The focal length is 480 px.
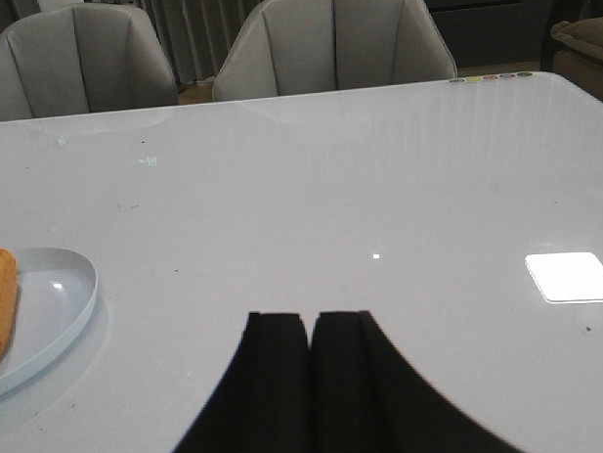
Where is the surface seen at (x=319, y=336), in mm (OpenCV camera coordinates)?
(4, 24, 106)

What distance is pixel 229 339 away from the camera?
35.9cm

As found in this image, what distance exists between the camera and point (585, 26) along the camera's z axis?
146.5cm

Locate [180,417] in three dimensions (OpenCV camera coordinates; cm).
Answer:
(-7.6, 11.9, 30.5)

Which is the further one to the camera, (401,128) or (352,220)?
(401,128)

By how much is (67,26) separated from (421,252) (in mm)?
1101

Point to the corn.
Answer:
(0, 306)

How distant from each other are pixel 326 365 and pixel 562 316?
0.307m

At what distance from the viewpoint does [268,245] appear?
0.462 meters

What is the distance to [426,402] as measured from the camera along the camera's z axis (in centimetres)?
7.7

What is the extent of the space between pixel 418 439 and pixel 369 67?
1.011 m

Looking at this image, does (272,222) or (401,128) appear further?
(401,128)

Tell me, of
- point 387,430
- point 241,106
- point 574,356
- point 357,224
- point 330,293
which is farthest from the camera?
point 241,106

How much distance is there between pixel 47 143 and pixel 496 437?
862 millimetres

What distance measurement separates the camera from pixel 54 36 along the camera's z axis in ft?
3.752

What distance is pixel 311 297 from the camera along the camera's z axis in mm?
389

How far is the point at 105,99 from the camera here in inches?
46.09

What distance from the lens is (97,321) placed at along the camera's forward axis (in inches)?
15.42
